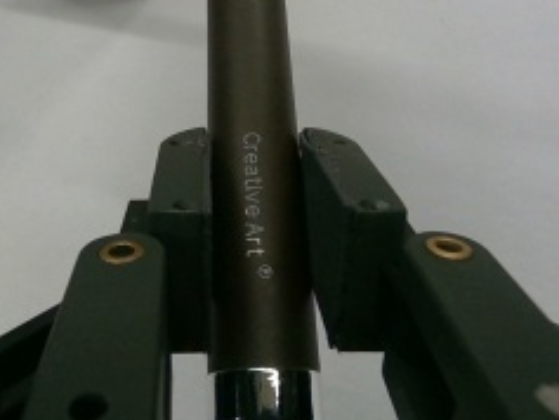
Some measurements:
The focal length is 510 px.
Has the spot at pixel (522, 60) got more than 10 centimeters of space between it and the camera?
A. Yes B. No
A
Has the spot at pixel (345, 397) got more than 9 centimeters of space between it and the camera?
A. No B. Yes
B
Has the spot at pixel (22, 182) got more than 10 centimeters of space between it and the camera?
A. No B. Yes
B
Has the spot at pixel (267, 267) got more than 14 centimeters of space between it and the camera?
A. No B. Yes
A
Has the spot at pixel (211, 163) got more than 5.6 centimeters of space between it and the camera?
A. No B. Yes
B
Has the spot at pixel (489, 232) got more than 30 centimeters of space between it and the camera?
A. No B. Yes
A
